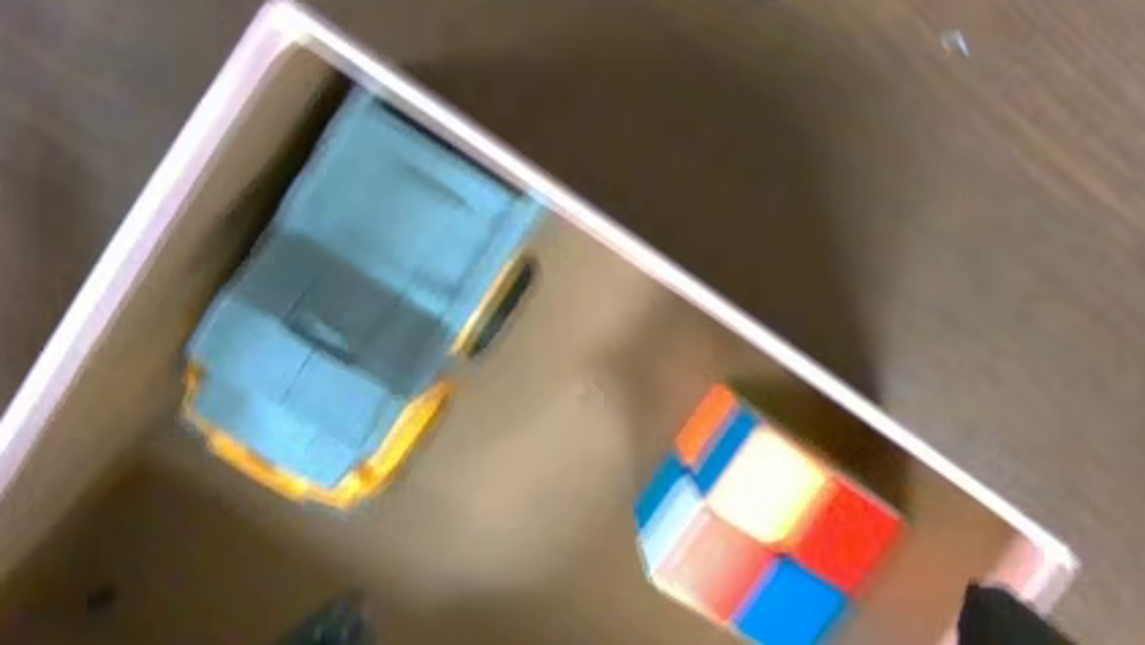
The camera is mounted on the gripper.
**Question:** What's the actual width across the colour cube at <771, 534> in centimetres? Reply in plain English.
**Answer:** Probably around 6.5 centimeters.

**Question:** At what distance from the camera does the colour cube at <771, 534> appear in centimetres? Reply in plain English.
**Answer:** 22.6 centimeters.

